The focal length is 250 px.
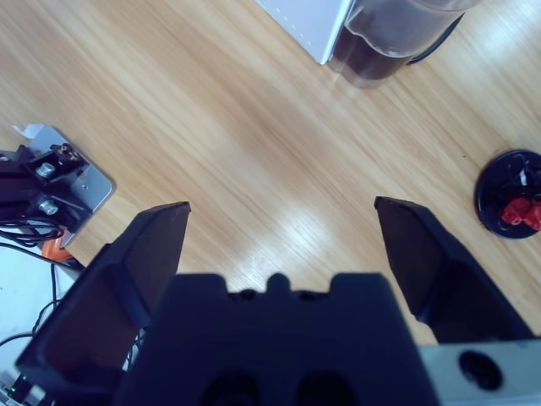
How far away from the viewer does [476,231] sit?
1.038ft

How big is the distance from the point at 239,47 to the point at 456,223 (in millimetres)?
340

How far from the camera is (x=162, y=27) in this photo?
28.6cm

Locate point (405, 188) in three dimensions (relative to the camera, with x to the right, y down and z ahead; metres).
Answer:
(0.158, -0.033, 0.310)

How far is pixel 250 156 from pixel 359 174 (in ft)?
0.44

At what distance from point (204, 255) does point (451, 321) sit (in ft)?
0.93

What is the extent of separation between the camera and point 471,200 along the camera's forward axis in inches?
12.28

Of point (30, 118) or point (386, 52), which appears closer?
point (386, 52)

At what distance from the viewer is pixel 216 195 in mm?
309

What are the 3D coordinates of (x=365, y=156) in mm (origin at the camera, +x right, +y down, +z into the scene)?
(107, -72, 305)

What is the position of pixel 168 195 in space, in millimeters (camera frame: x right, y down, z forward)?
(-134, -24, 309)

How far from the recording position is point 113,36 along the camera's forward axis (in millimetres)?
287

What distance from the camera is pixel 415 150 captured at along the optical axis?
30.4 centimetres

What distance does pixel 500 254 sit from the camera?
320 millimetres

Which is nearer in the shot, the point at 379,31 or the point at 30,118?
the point at 379,31

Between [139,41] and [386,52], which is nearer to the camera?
[386,52]

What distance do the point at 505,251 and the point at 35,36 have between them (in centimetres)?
64.4

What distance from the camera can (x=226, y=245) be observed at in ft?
1.04

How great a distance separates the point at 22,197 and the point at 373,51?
368 mm

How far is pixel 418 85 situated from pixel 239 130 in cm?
21.9

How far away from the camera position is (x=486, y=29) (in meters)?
0.29
